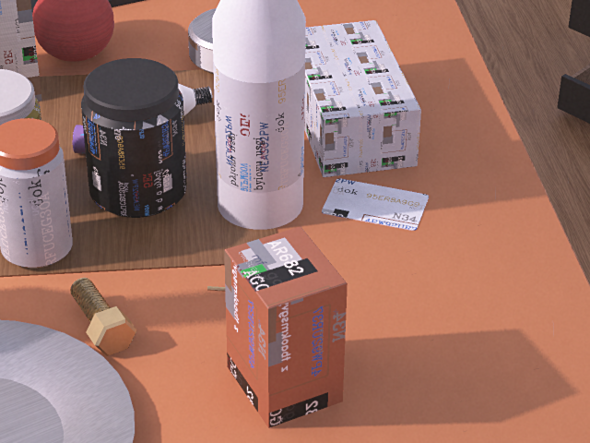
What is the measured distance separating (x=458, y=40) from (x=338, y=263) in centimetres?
38.9

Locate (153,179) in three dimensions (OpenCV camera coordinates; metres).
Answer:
(-0.121, -0.036, 1.282)

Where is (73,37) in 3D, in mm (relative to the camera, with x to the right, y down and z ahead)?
(-217, -180, 1469)

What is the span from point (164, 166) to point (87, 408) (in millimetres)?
254

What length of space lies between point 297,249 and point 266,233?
20.6 cm

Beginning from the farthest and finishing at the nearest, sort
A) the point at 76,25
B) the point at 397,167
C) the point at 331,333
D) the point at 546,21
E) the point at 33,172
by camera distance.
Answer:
1. the point at 546,21
2. the point at 76,25
3. the point at 397,167
4. the point at 33,172
5. the point at 331,333

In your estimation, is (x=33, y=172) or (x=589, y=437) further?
(x=33, y=172)

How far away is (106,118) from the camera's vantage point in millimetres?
1251

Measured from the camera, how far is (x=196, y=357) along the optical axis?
117.2 cm

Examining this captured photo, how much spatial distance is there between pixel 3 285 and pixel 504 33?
2.035 m

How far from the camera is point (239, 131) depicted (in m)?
1.240

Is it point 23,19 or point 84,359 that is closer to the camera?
point 84,359

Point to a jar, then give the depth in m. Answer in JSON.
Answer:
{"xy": [32, 195], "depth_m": 1.202}

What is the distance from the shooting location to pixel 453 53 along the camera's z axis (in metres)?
1.534

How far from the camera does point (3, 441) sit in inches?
43.08

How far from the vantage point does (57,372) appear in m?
1.143

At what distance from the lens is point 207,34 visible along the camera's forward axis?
4.882 feet

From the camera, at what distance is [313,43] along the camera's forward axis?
1424 mm
